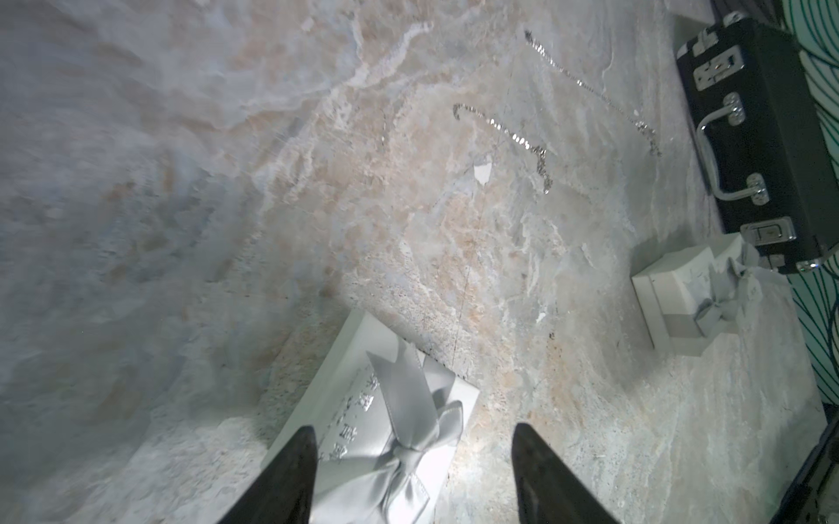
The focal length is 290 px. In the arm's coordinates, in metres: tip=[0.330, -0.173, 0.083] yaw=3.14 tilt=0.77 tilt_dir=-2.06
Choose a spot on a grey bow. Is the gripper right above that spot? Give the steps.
Grey bow: pixel (408, 454)
Spot straight below the gripper: (379, 407)
Gap right in the image ≈ 0.013 m
Gap up in the image ≈ -0.018 m
Image right, in the arm's axes = (cos(yaw), sin(yaw)) = (cos(3.14), sin(3.14)) = (-1.000, 0.002)
Image up, in the arm's axes = (-sin(yaw), cos(yaw)) = (-0.002, -1.000)
Move = gap right * image right + gap up * image up = 0.013 * (-1.000, 0.002) + (-0.018) * (-0.002, -1.000) = (-0.013, 0.018) m
New position = tip + move = (0.330, -0.173) + (-0.013, 0.018) = (0.317, -0.155) m
Distance to move = sqrt((-0.013)^2 + 0.018^2) = 0.022 m
Lined up (within 0.02 m)? 0.022 >= 0.02, so no
